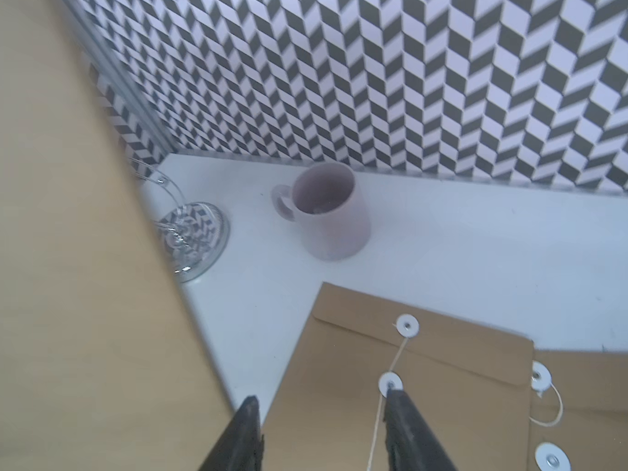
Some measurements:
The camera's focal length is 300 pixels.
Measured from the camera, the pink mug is 37.5 cm away.
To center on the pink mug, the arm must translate right.
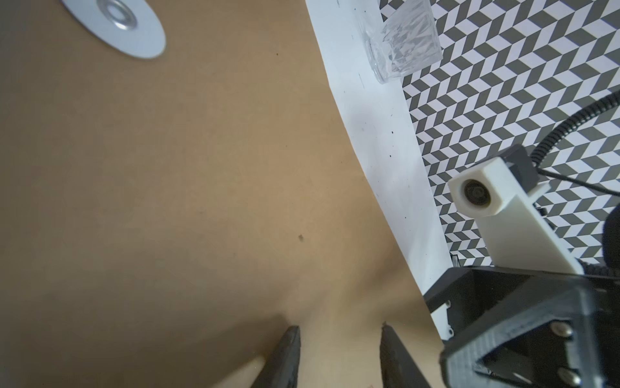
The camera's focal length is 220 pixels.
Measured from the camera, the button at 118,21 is 7.4 cm away.
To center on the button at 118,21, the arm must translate left.
